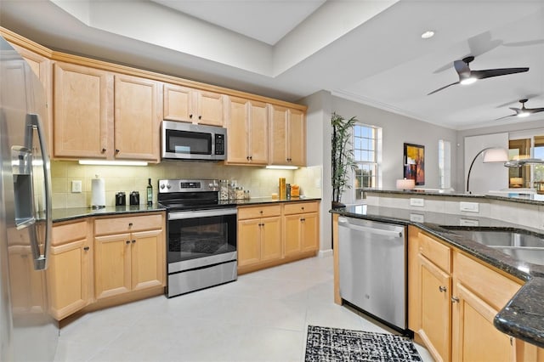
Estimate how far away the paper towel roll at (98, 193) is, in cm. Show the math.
Edges: (98, 174), (98, 209)
True size ≈ 35.5 cm
Size in pixels = 209 - 174 = 35 px
Focal length ≈ 260 px
Depth = focal length * true size / size in pixels = 260 * 35.5 / 35 = 263.7 cm
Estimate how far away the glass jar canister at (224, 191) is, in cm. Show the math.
Edges: (224, 179), (223, 201)
True size ≈ 31.0 cm
Size in pixels = sqrt((224 - 223)^2 + (201 - 179)^2) = 22 px
Depth = focal length * true size / size in pixels = 260 * 31.0 / 22 = 366.4 cm
